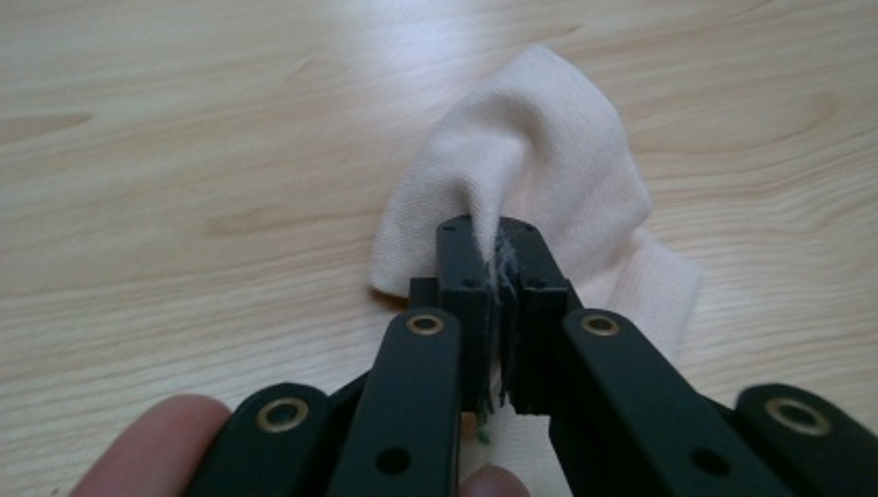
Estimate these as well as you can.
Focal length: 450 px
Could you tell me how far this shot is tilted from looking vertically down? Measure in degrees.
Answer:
about 30 deg
